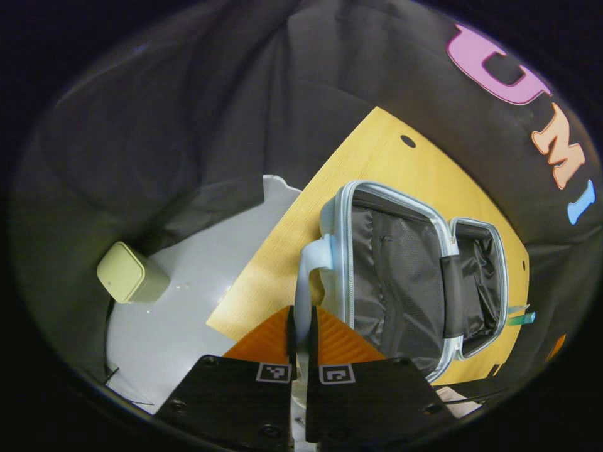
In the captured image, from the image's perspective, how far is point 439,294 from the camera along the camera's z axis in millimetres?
215

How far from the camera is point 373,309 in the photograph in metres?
0.189

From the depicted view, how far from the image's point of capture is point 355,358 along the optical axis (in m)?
0.074

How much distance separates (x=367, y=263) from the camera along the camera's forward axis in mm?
218

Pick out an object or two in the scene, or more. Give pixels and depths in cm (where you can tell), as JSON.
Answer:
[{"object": "wooden table", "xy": [383, 150], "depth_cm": 39.5}, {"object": "pale green box", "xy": [129, 273]}, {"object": "green bottle", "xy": [521, 319]}, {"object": "light grey floor", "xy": [188, 301], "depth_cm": 68.6}, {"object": "suitcase", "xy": [408, 276], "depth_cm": 22.1}]

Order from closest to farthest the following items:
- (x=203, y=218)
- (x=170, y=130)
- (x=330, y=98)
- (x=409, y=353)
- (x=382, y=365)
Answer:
(x=382, y=365)
(x=409, y=353)
(x=170, y=130)
(x=330, y=98)
(x=203, y=218)

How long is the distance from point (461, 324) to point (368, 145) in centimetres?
42.1

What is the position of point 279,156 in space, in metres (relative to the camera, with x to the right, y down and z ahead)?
(-0.106, -0.371, 0.884)

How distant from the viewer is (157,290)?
1.940ft

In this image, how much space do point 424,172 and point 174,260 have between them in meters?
0.968

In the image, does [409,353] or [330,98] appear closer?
[409,353]

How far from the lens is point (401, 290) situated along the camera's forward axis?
21.1cm

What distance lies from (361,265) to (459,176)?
56.5 cm

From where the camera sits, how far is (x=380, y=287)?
20.8 centimetres

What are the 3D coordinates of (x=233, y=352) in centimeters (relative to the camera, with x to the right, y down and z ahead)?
(-3.4, 7.0, 7.6)

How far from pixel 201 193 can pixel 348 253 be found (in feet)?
2.331

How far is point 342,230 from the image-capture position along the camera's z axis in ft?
0.549

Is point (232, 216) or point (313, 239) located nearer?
point (313, 239)
